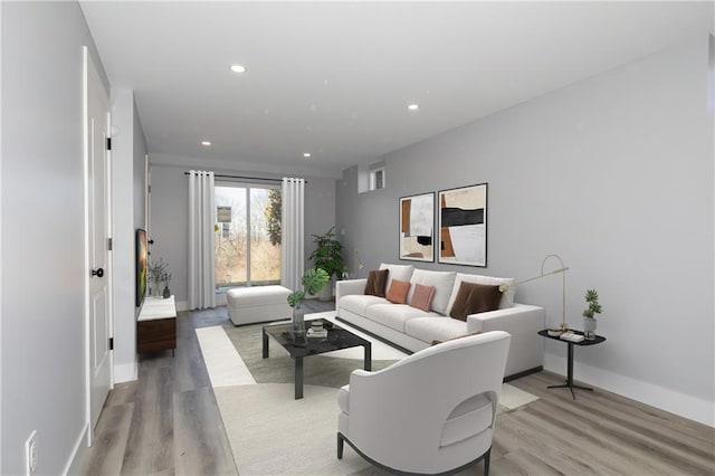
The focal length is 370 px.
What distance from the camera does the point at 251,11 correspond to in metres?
2.32

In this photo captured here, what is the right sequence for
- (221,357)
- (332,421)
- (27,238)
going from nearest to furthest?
1. (27,238)
2. (332,421)
3. (221,357)

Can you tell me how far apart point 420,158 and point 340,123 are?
1411mm

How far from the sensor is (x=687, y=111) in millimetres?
2705

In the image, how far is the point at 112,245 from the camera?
3188 mm

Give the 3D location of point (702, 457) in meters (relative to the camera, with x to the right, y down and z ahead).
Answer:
(2.02, 1.29, 2.20)

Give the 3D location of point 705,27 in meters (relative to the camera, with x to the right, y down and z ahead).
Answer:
(2.32, -1.40, 2.49)

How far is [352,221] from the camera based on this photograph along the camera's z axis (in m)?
7.32

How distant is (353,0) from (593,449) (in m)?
3.06

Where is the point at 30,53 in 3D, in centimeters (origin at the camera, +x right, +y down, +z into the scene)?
(-130, -74, 149)

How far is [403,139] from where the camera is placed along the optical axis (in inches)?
209

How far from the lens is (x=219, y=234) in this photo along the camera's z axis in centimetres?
697

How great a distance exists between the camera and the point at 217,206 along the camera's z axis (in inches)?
274

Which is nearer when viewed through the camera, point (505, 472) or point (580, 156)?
point (505, 472)

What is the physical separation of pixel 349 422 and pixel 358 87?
2.81 meters

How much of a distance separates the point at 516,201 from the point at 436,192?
129 cm

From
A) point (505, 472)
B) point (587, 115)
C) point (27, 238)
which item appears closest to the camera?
point (27, 238)

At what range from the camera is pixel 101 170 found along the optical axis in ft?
9.31

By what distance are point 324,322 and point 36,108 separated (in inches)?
116

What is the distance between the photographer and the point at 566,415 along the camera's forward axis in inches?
107

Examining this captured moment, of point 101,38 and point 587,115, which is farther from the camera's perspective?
point 587,115

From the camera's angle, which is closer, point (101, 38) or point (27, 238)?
point (27, 238)

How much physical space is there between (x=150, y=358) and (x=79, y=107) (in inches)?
105
